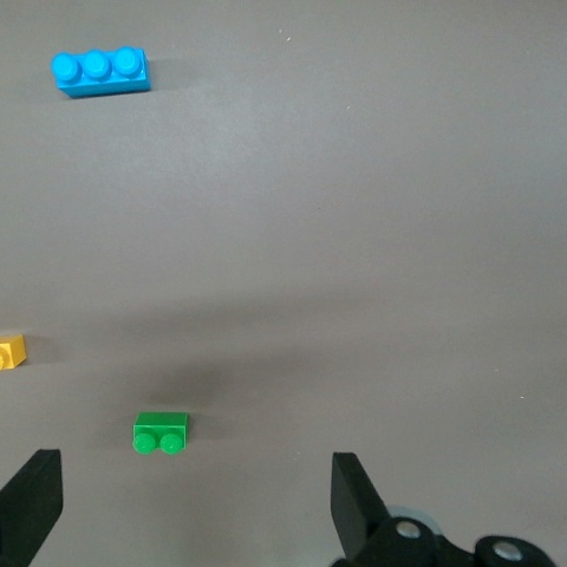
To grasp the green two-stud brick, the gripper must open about 6.2 cm.
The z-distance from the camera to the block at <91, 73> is 46.6 cm.
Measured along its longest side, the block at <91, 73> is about 9.5 cm.
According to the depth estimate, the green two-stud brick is 54.5 cm from the camera.
